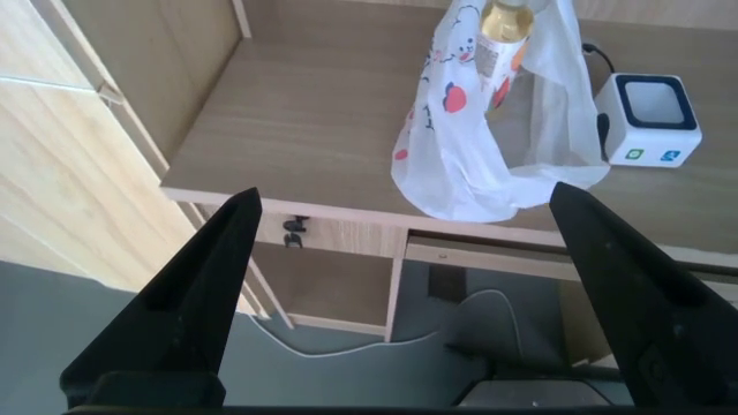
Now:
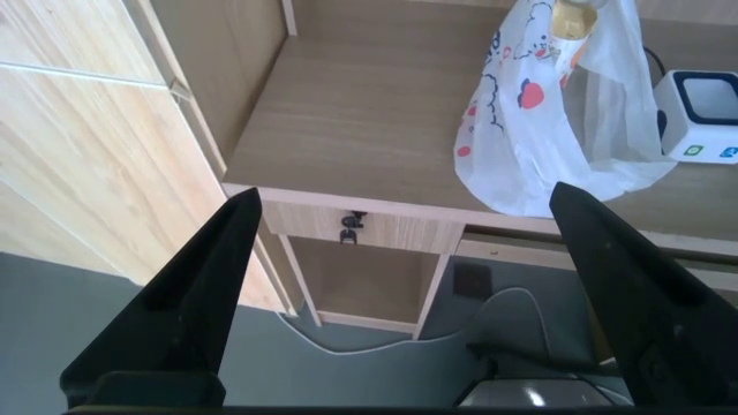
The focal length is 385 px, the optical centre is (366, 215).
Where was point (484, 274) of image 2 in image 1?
[459, 277]
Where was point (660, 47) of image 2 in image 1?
[613, 50]
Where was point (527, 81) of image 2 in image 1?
[451, 84]
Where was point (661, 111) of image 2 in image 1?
[604, 114]
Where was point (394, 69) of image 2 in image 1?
[346, 72]
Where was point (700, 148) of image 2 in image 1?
[640, 151]
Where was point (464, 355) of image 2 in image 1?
[435, 358]
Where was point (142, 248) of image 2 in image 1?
[104, 250]
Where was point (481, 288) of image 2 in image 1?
[455, 291]
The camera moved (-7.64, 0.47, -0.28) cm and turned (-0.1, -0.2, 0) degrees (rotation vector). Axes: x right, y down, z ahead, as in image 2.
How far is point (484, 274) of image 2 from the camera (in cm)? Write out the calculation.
Match in image 1: (459, 277)
Lens distortion: small
With the camera's turn undone = (459, 277) rotated by (0.1, 0.2, 0) degrees = (460, 276)
Parallax in x = 460 - 484 = -24 px
Pixels from centre = 460 - 366 = 94 px
Depth = (focal length * move right - pixels from centre * move ahead) / parallax = (385 * (-7.64) - 94 * (-0.28)) / (-24) = (-2941.4 - (-26.32)) / (-24) = -2915.08 / (-24) = 121.5 cm
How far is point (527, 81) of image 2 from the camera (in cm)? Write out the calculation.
Match in image 1: (451, 84)
Lens distortion: small
With the camera's turn undone = (451, 84) rotated by (0.1, 0.2, 0) degrees = (452, 83)
Parallax in x = 452 - 527 = -75 px
Pixels from centre = 452 - 366 = 86 px
Depth = (focal length * move right - pixels from centre * move ahead) / parallax = (385 * (-7.64) - 86 * (-0.28)) / (-75) = (-2941.4 - (-24.08)) / (-75) = -2917.32 / (-75) = 38.9 cm
